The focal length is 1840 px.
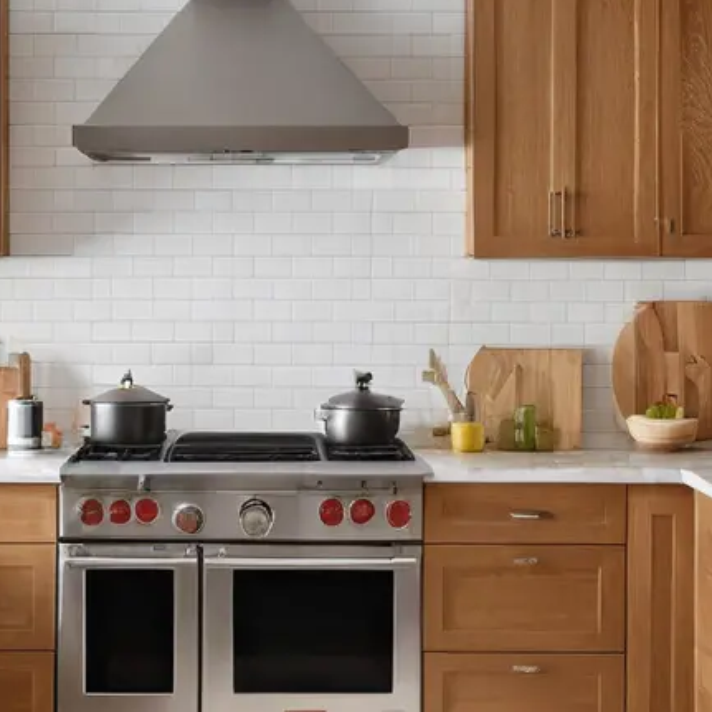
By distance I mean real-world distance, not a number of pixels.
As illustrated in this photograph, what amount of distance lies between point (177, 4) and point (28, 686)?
2094 millimetres

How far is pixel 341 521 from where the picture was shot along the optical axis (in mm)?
5044

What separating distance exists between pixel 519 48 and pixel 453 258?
0.67 m

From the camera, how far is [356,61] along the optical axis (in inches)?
222

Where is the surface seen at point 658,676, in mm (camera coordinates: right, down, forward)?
(841, 894, 5140)

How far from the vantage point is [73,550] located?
502 cm

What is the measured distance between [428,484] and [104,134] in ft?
4.35

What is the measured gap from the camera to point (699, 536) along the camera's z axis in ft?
16.6

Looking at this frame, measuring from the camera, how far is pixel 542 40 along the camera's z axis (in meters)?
5.44

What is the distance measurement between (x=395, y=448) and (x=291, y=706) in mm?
813

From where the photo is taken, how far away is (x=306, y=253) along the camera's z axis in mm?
5682

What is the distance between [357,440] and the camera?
208 inches

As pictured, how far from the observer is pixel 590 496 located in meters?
5.12

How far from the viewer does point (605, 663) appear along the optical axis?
5133mm

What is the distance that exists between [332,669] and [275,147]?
4.82ft

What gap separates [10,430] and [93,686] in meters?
0.82

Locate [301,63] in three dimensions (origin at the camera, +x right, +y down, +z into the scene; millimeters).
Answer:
(-158, -831, 5311)

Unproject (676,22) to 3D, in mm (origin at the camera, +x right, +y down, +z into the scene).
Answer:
(920, -958, 5453)
